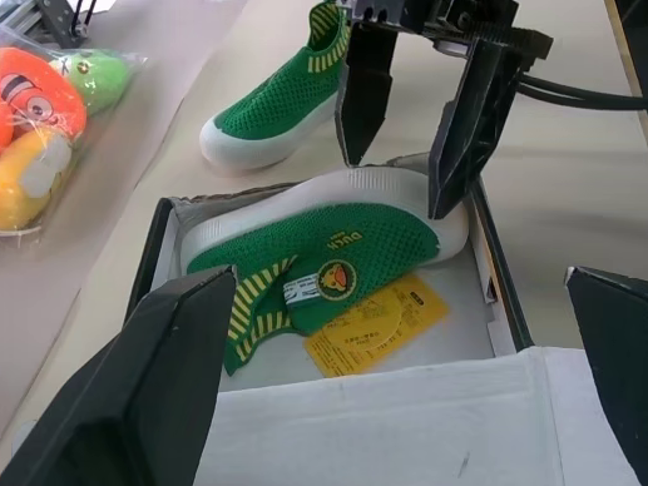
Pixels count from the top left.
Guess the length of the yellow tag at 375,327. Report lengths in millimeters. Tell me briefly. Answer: The overall length of the yellow tag at 375,327 works out to 74 mm.
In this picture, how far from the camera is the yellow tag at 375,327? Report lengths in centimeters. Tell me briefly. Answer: In this image, the depth of the yellow tag at 375,327 is roughly 26.6 cm.
